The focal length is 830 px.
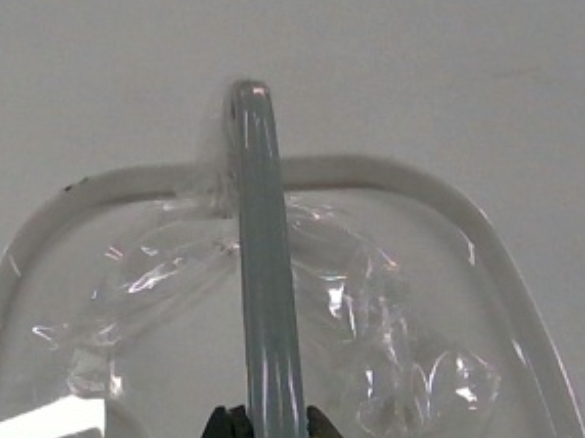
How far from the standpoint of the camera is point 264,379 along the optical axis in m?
0.091

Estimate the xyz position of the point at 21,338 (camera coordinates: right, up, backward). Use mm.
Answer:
(-47, -21, -138)

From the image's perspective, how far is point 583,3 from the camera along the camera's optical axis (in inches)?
7.82

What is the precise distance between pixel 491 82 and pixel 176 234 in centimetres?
7.5

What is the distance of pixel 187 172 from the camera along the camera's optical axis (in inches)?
6.37

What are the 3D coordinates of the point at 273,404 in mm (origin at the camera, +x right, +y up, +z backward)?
(-2, -20, -89)

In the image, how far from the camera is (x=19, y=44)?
0.184 meters

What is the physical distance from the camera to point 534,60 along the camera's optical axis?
18.5cm

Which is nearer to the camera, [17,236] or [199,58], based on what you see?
[17,236]

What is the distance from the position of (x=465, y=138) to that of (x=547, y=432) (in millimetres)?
62

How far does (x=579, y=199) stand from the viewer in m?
0.161

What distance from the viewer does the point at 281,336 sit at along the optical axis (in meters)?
0.095

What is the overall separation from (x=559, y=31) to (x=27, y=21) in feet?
0.395

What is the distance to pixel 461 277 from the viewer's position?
149 mm

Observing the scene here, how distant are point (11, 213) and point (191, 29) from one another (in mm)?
61

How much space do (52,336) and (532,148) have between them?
0.325ft

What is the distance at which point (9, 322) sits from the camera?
0.140 meters

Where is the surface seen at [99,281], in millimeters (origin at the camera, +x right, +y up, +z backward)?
(-35, -11, -146)

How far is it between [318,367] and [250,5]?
9.3cm
